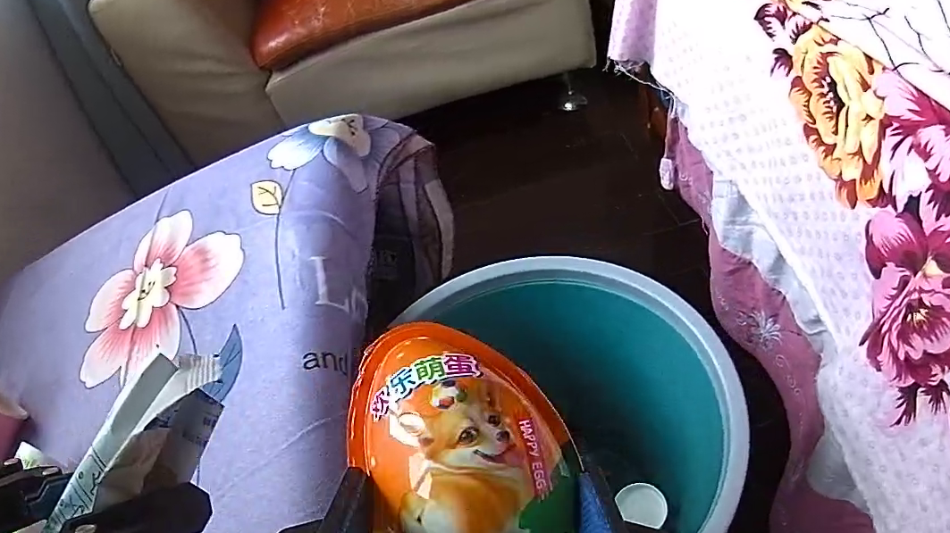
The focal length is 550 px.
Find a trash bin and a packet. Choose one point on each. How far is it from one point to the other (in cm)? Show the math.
Trash bin: pixel (639, 377), depth ~ 38.4 cm
Packet: pixel (470, 457), depth ~ 11.1 cm
Gap in the image plane ~ 12.0 cm
Depth gap = 38.4 - 11.1 = 27.3 cm
Straight-line distance = sqrt(gap in the image plane**2 + depth gap**2) = sqrt(12.0**2 + 27.3**2) = 29.8 cm
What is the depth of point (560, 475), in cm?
11.8
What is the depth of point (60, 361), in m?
0.36
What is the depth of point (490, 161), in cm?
112.2
